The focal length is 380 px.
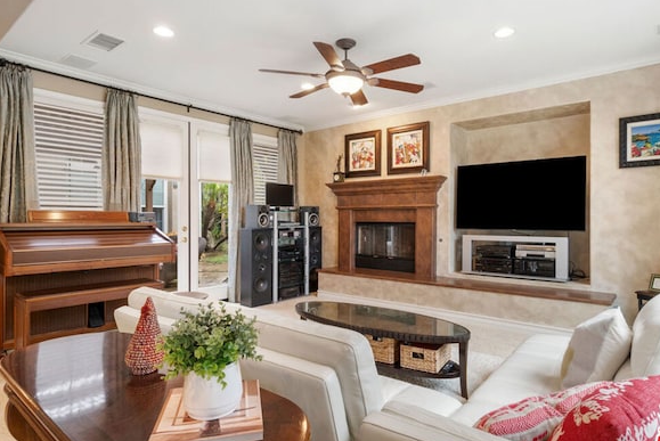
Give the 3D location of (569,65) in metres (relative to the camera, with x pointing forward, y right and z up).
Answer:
(3.78, 2.41, 1.56)

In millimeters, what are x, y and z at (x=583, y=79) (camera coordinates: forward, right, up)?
(3966, 2681, 1494)

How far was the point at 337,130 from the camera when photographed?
608cm

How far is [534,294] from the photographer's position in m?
3.89

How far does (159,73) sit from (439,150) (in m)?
3.41

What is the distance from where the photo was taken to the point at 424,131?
5.12 metres

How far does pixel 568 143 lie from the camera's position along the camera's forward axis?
4.47 m

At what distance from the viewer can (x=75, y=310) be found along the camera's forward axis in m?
3.80

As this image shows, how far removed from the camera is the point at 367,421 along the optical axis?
104 cm

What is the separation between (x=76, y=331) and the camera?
359 centimetres

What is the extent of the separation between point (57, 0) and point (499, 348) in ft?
14.5

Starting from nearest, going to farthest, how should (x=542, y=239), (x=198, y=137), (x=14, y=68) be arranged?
(x=14, y=68) → (x=542, y=239) → (x=198, y=137)

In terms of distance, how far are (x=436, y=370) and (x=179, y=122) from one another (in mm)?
4176

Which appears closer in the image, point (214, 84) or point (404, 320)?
point (404, 320)

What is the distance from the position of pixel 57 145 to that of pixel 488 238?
15.8ft

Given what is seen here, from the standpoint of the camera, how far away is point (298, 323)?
1.42 metres

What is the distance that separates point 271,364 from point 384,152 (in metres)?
4.61

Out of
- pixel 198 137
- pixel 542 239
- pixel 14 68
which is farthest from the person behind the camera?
pixel 198 137

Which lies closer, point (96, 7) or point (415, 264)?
point (96, 7)

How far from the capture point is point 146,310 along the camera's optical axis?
1.40 m

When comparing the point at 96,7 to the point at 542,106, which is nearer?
the point at 96,7

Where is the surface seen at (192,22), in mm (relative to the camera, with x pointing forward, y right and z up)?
(3015, -1061, 1532)

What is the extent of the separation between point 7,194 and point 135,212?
1018 millimetres
